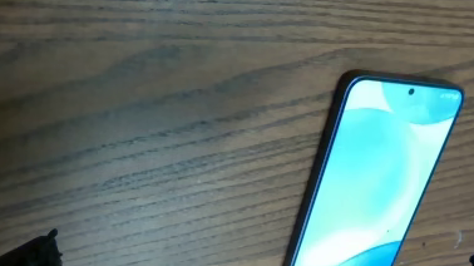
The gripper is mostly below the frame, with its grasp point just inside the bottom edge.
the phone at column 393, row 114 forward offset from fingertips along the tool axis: 11 centimetres
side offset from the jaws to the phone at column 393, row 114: 7 centimetres right
